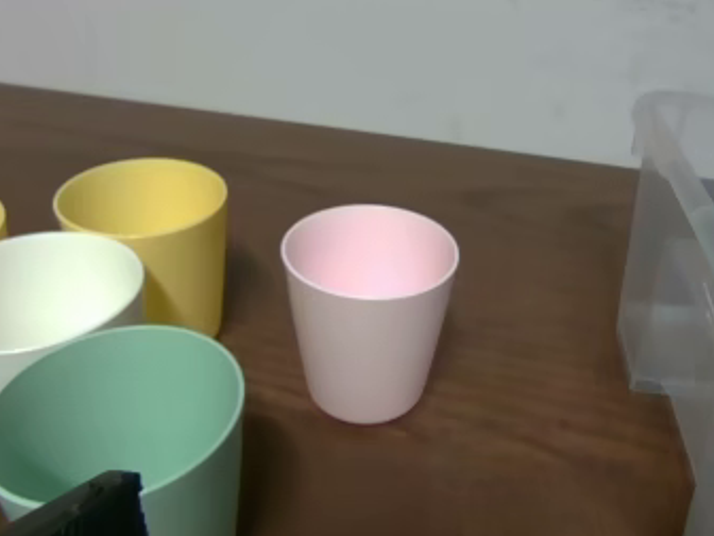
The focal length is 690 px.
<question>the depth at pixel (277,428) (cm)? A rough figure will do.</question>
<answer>33 cm, roughly.</answer>
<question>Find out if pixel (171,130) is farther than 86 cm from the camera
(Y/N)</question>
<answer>N</answer>
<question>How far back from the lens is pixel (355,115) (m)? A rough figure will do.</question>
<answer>The depth is 0.63 m.</answer>
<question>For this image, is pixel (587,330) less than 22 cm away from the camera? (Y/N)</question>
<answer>N</answer>
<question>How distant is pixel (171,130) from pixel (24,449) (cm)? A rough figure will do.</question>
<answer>They're about 42 cm apart.</answer>
